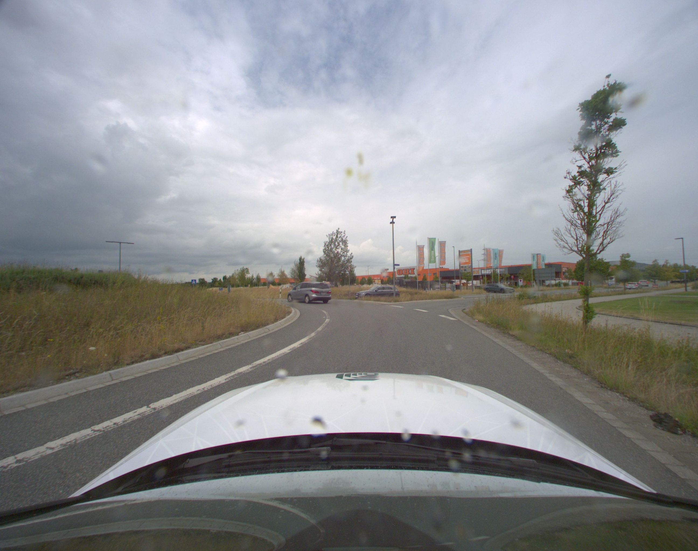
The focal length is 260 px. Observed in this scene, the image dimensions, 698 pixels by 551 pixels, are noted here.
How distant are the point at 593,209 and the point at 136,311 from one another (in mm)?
12335

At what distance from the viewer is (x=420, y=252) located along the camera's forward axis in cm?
4376

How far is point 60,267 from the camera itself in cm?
944

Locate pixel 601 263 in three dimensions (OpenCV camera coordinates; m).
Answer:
(26.95, -1.08, 28.38)

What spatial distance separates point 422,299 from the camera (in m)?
22.8

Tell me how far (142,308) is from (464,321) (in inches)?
431

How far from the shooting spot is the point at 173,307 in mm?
8669

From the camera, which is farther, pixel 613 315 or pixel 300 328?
pixel 613 315

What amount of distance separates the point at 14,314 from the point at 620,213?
1431 cm

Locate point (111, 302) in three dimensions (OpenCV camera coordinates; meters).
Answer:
(-7.46, 0.85, 8.03)

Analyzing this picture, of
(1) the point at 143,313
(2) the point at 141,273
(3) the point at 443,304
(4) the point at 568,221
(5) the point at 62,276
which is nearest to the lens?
(4) the point at 568,221

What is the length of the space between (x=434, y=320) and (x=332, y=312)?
503 centimetres

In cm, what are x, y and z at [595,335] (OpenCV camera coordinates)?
(552, 138, 596)

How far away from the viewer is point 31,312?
6.39 meters

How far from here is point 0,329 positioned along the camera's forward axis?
518 cm

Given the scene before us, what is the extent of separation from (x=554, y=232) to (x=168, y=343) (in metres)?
9.20

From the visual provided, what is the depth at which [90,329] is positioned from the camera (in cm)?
607

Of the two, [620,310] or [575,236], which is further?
[620,310]

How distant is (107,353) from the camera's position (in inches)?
184

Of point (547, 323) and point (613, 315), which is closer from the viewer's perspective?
point (547, 323)

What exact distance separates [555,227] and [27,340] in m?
11.9

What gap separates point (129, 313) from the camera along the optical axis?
7.20m

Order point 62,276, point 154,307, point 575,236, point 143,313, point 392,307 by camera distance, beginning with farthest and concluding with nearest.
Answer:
point 392,307
point 62,276
point 154,307
point 143,313
point 575,236
